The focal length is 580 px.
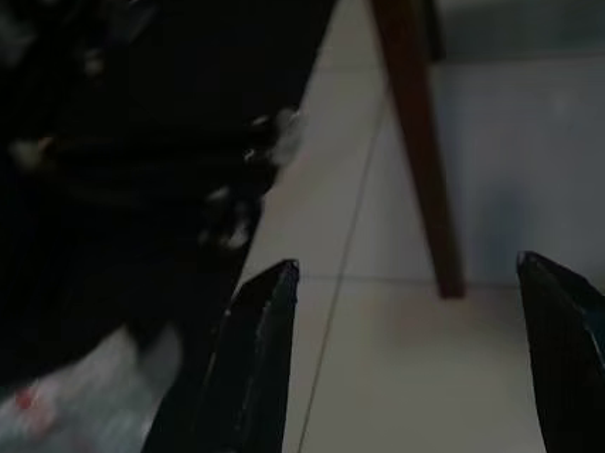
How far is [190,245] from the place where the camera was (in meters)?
1.057

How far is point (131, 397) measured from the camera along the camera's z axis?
2.898ft

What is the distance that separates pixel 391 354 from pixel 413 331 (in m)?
0.048

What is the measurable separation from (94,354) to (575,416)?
3.110 ft

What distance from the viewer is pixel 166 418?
0.076m

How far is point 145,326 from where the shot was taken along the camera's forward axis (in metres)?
0.991

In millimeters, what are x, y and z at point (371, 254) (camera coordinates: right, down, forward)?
(119, 47, 975)

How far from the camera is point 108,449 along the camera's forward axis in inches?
30.71

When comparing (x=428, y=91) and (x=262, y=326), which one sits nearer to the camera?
(x=262, y=326)

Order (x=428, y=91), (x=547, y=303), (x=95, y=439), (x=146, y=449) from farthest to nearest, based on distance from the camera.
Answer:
1. (x=95, y=439)
2. (x=428, y=91)
3. (x=547, y=303)
4. (x=146, y=449)

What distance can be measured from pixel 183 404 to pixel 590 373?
0.178ft

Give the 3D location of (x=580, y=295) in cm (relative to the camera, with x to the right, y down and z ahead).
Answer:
(4.2, 1.1, 8.5)

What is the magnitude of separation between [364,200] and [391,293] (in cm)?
20.1

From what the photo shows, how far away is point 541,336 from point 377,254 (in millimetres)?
882

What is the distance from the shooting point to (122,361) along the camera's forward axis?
3.044ft

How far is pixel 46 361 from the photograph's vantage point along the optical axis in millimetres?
996

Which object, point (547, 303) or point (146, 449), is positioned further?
point (547, 303)

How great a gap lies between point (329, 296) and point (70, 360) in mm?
428

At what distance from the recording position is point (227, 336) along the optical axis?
3.39 inches

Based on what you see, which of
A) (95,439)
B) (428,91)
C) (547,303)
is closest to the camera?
(547,303)

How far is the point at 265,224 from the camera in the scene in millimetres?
1080

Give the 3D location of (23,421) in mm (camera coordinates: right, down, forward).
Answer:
(-398, 280, 894)
